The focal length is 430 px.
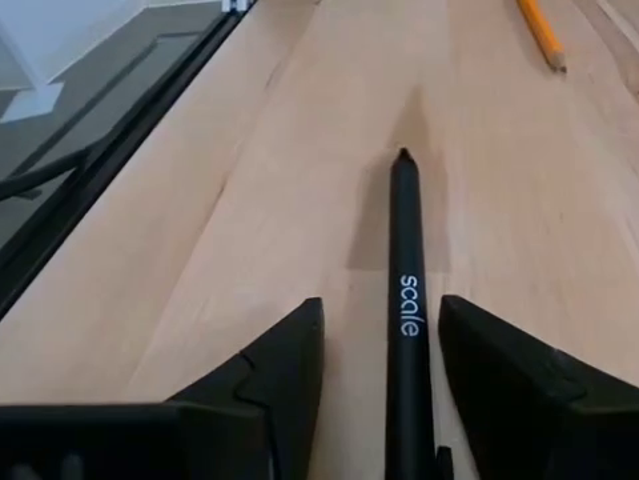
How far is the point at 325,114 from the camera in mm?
181

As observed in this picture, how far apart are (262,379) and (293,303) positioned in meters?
0.05

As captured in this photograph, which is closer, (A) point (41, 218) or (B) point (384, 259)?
(B) point (384, 259)

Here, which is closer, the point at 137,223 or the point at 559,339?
the point at 559,339

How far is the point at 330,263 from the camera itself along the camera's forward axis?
123mm

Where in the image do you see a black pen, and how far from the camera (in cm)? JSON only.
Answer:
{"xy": [406, 288], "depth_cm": 10.4}

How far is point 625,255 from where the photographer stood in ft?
0.36

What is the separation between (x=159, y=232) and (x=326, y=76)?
11.1 cm

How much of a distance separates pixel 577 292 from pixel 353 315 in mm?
57

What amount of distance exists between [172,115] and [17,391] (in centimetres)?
12.8

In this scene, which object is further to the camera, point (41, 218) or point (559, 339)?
point (41, 218)

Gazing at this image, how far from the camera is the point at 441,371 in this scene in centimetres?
9.5

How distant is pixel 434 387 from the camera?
9.3 cm

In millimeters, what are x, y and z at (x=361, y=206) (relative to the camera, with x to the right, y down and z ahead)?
(14, -11, 139)

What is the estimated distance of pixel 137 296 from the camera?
0.413 ft

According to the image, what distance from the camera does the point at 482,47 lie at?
205mm

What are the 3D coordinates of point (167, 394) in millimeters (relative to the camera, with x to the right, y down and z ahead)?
(-35, 36, 102)

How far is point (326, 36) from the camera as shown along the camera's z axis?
0.24m
